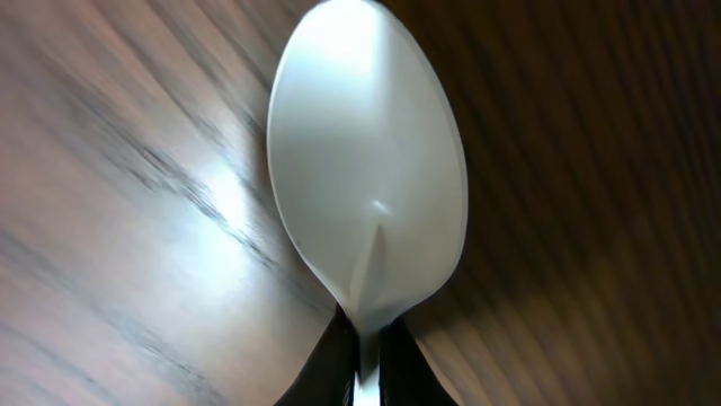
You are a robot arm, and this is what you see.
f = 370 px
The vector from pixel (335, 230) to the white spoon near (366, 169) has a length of 1.5 centimeters.
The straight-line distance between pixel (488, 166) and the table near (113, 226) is 8.3 centimeters.
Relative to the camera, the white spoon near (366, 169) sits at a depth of 7.4 centimeters.
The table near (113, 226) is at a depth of 8.1 centimeters.
